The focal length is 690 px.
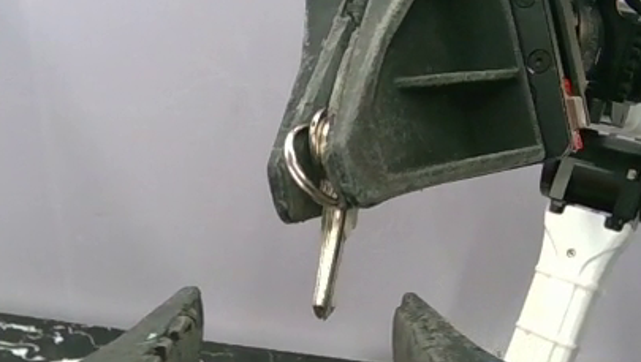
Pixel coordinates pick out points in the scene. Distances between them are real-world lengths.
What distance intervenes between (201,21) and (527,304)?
0.44 meters

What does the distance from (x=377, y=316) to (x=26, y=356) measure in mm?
443

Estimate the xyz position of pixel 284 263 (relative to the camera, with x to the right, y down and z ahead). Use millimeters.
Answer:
(-45, 103, 845)

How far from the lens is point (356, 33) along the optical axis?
0.16 m

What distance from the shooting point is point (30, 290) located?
0.93 meters

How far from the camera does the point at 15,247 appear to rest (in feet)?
2.98

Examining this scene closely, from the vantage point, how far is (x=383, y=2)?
0.16 meters

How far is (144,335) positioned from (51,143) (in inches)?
30.75

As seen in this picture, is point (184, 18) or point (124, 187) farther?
point (124, 187)

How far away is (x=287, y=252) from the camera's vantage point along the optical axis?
2.748ft

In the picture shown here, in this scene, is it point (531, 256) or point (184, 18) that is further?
point (531, 256)

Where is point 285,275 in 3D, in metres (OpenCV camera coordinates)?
(-0.044, 0.120, 0.852)

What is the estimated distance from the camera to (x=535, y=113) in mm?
187

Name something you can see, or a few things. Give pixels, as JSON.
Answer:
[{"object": "key", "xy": [329, 253]}]

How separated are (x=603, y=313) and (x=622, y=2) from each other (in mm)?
609

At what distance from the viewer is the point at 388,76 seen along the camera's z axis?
15.4cm

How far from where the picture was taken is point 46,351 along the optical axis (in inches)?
33.25
